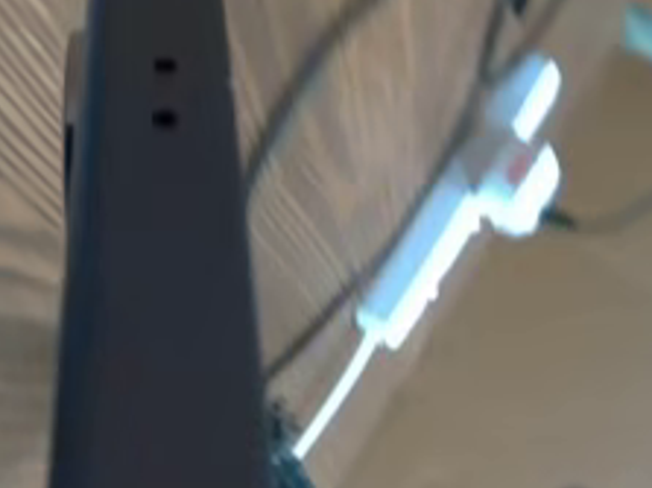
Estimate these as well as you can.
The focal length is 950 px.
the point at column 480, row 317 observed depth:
1019 millimetres
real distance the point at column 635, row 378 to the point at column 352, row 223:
591 millimetres
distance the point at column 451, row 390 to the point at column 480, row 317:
81 millimetres
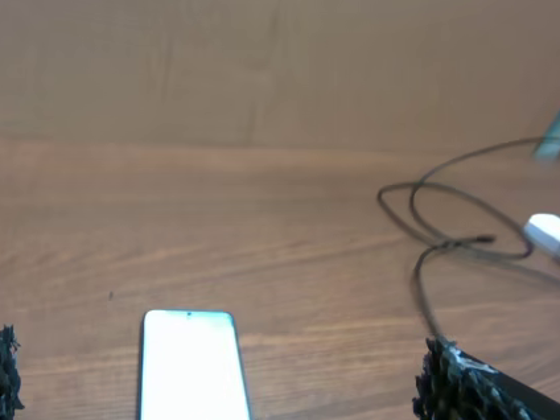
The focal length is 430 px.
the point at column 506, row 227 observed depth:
664 millimetres
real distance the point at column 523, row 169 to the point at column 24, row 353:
937 millimetres
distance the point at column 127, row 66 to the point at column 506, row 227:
583 millimetres
